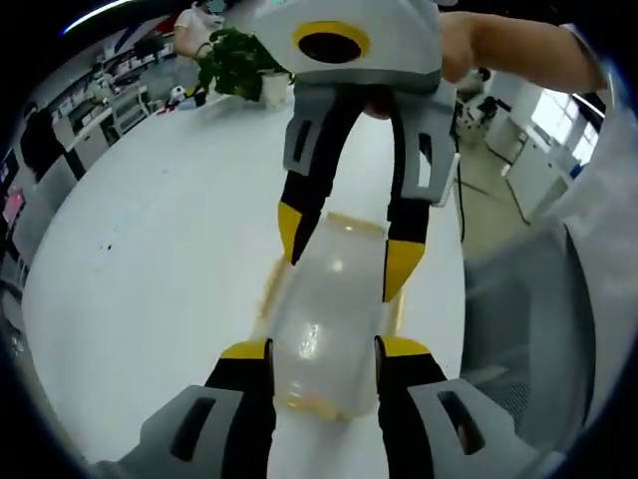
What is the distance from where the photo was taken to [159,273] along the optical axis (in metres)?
0.23

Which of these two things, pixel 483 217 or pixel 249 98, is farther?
pixel 483 217

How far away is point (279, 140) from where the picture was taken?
16.51 inches

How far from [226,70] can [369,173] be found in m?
0.47

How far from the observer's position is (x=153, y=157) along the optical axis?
1.257 ft

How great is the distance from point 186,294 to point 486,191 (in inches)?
100.01

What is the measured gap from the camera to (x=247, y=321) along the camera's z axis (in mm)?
215

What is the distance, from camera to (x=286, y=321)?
221 millimetres

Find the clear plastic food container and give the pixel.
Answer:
(321,299)

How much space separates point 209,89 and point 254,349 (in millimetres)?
655

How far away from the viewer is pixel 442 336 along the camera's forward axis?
0.719 feet

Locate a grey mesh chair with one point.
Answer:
(528, 329)

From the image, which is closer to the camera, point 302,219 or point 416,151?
point 416,151

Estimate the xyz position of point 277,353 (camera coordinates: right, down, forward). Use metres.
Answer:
(-0.050, 0.120, 0.200)

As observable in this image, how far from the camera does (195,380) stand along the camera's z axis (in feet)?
0.54

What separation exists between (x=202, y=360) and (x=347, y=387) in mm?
162

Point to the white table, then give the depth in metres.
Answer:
(150, 269), 0.230 metres

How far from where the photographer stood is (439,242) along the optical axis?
0.30m

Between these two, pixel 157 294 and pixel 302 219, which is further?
pixel 157 294

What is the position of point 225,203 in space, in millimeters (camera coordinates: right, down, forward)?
(-157, -60, 308)

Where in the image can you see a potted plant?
(239, 62)
